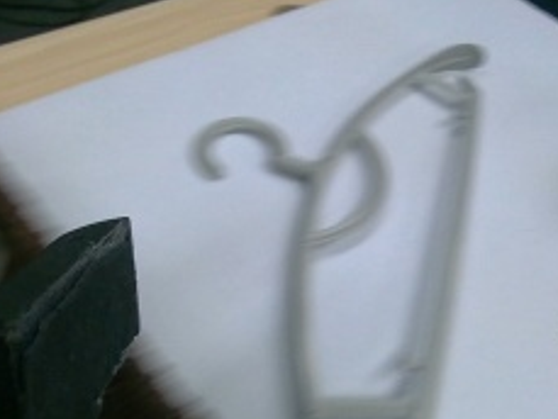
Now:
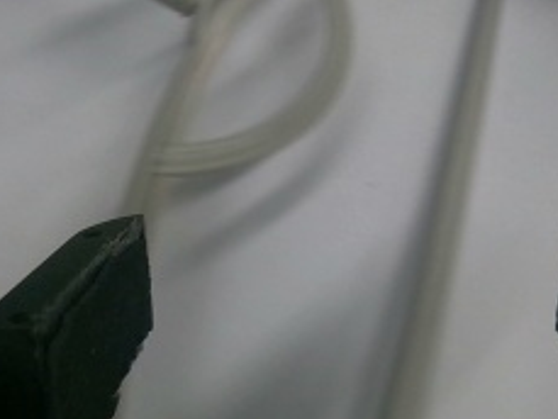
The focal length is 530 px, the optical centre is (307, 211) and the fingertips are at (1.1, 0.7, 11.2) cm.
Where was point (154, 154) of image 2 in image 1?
[299, 238]
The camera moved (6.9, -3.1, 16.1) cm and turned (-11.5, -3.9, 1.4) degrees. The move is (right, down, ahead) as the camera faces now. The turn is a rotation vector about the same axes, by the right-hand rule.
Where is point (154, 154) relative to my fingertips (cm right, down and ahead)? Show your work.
In image 1: (299, 238)
Lens distortion: small
With the camera's turn undone = (299, 238) rotated by (11.5, 3.9, -1.4) degrees = (335, 131)
Disparity in x = 335 - 154 = 181 px
Pixels from centre = 335 - 307 = 28 px
Depth = (focal length * move right - pixels from centre * move ahead) / disparity = (530 * 6.9 - 28 * 16.1) / 181 = (3657 - 450.8) / 181 = 3206.2 / 181 = 17.7 cm
Right of the camera = (x - centre x) * depth / focal length = (154 - 307) * 17.7 / 530 = -5.1 cm
Down from the camera = (y - centre y) * depth / focal length = (154 - 211) * 17.7 / 530 = -1.9 cm
From the fingertips = (right, down, depth) - fingertips = (-5.1, -1.9, 17.7) - (1.1, 0.7, 11.2) = (-6.2, -2.6, 6.5) cm
Between the fingers? no
